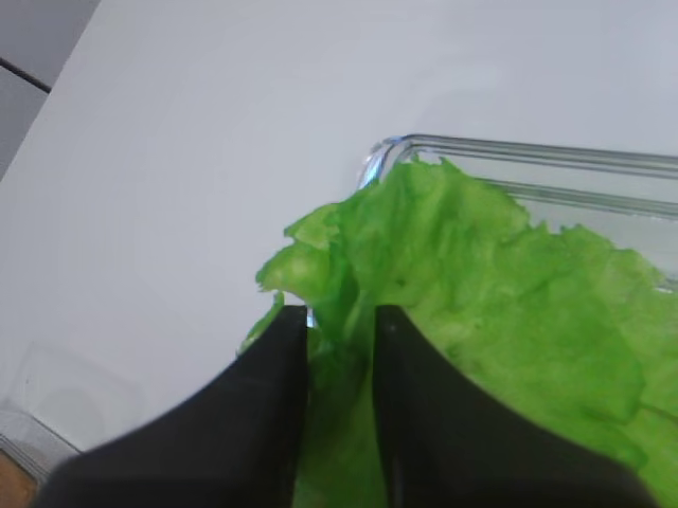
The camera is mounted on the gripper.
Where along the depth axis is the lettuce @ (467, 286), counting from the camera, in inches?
It's 6.0 in away.
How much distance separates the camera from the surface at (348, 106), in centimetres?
28.4 cm or so.
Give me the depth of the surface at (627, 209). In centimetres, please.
Depth: 14.2 cm.
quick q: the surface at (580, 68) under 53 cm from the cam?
Yep.
